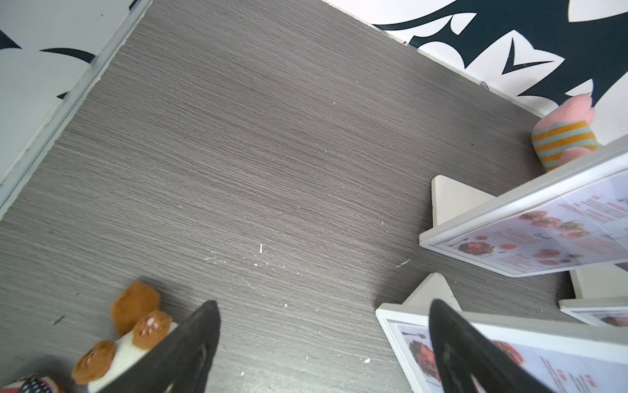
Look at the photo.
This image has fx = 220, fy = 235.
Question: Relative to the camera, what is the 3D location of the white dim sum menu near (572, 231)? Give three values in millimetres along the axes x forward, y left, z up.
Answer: (206, -238, -38)

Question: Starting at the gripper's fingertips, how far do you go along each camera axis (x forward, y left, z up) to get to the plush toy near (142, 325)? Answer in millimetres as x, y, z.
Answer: (93, 153, -59)

